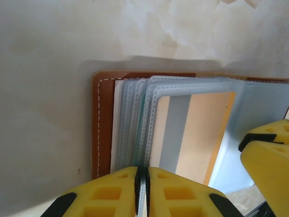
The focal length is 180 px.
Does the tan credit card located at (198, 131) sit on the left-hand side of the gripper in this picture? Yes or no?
No.
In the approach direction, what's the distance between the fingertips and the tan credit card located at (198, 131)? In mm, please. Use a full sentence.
Ignoring sideways offset, the tan credit card located at (198, 131) is ahead of the fingertips along the gripper's pointing direction by 15 mm.
